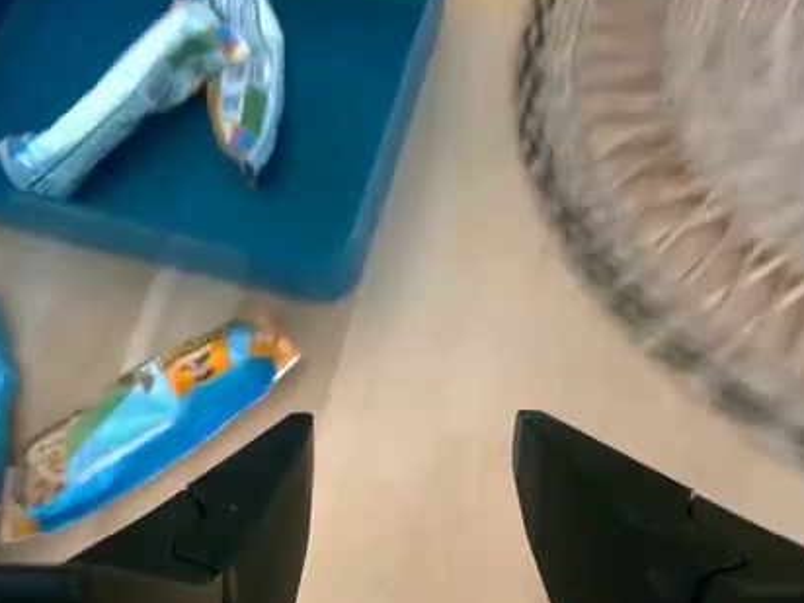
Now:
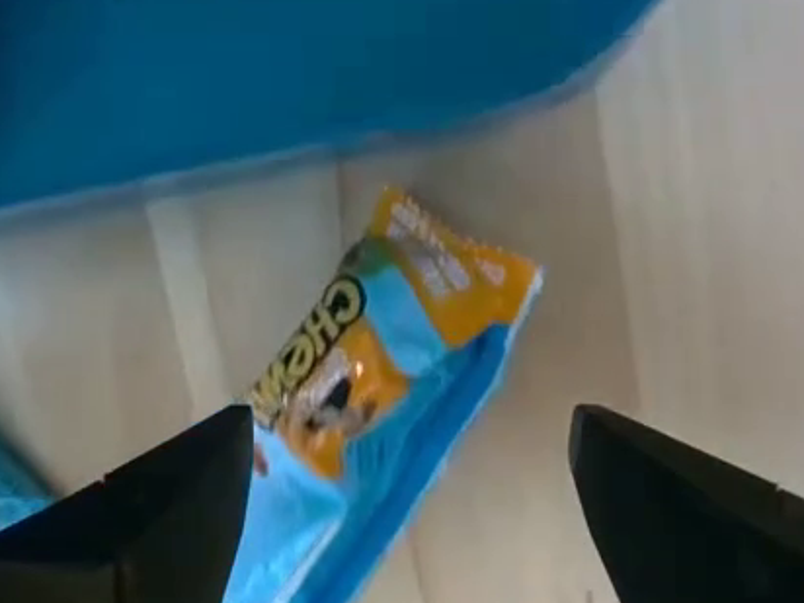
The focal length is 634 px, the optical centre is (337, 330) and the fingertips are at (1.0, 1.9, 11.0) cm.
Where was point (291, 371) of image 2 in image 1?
[187, 347]
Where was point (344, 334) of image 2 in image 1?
[214, 341]
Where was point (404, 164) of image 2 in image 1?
[272, 300]
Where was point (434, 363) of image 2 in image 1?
[244, 360]
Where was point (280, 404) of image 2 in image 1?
[174, 358]
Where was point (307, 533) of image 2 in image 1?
[151, 417]
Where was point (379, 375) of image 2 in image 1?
[222, 359]
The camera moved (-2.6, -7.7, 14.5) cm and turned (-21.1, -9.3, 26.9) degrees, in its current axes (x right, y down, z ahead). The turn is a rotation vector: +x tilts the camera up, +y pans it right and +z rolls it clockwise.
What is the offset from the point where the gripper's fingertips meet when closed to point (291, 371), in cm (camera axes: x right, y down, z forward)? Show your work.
Match in image 1: (187, 347)
Lens distortion: small
Without the rotation = (187, 347) rotated by (21.1, 9.3, -26.9) degrees = (255, 161)
Parallax in y = 161 - 371 = -210 px
Pixels from centre = 161 - 330 = -169 px
Depth = (focal length × move down - pixels from centre × move ahead) / parallax = (634 × (-7.7) - (-169) × 14.5) / (-210) = (-4881.8 - (-2450.5)) / (-210) = -2431.3 / (-210) = 11.6 cm
Right of the camera = (x - centre x) × depth / focal length = (291 - 337) × 11.6 / 634 = -0.8 cm
Down from the camera = (y - centre y) × depth / focal length = (371 - 330) × 11.6 / 634 = 0.8 cm
From the fingertips = (right, down, depth) - fingertips = (-0.8, 0.8, 11.6) - (1.0, 1.9, 11.0) = (-1.8, -1.1, 0.6) cm
Between the fingers? maybe
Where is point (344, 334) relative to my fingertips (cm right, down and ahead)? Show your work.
Match in image 1: (214, 341)
Lens distortion: small
Without the rotation = (214, 341) rotated by (21.1, 9.3, -26.9) degrees = (276, 142)
Parallax in y = 142 - 334 = -192 px
Pixels from centre = 142 - 330 = -188 px
Depth = (focal length × move down - pixels from centre × move ahead) / parallax = (634 × (-7.7) - (-188) × 14.5) / (-192) = (-4881.8 - (-2726)) / (-192) = -2155.8 / (-192) = 11.2 cm
Right of the camera = (x - centre x) × depth / focal length = (344 - 337) × 11.2 / 634 = 0.1 cm
Down from the camera = (y - centre y) × depth / focal length = (334 - 330) × 11.2 / 634 = 0.1 cm
From the fingertips = (right, down, depth) - fingertips = (0.1, 0.1, 11.2) - (1.0, 1.9, 11.0) = (-0.9, -1.8, 0.2) cm
Between the fingers? maybe
